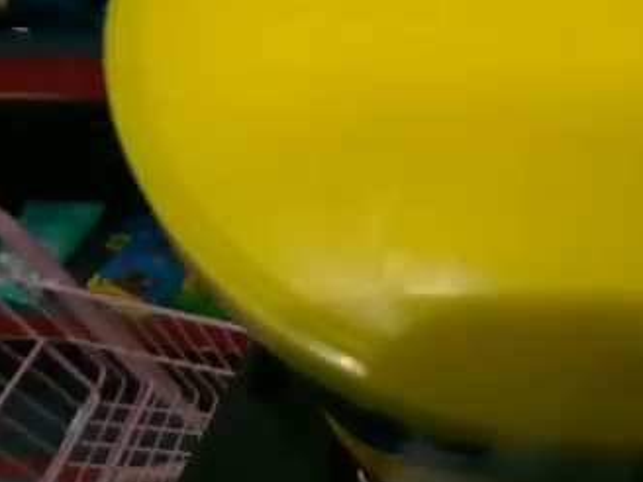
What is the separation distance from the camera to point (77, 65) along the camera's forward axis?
699mm

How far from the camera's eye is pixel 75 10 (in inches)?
29.84

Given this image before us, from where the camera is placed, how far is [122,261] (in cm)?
106.7

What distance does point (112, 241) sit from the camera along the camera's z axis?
113.1 centimetres

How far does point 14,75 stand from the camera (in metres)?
0.721

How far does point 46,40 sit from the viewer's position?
2.448ft

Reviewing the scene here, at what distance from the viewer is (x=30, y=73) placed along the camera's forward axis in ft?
2.349

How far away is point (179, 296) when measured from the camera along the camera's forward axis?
0.993 m
